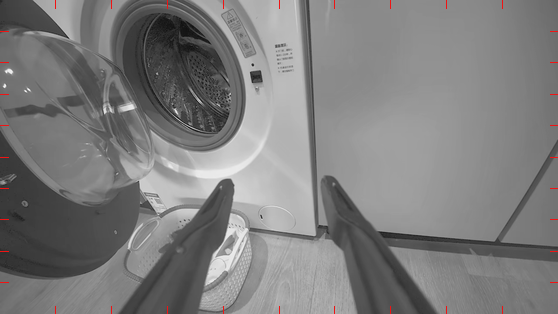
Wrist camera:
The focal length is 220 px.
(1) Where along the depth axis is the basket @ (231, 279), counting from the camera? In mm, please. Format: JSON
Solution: {"value_mm": 463}
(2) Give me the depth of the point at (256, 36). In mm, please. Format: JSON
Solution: {"value_mm": 363}
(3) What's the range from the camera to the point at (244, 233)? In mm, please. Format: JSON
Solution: {"value_mm": 494}
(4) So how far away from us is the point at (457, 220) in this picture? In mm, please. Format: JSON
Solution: {"value_mm": 469}
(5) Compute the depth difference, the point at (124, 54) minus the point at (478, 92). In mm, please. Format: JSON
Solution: {"value_mm": 140}
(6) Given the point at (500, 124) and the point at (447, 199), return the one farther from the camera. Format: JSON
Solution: {"value": "point at (447, 199)"}
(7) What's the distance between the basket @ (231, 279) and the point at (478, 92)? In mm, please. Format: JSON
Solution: {"value_mm": 577}
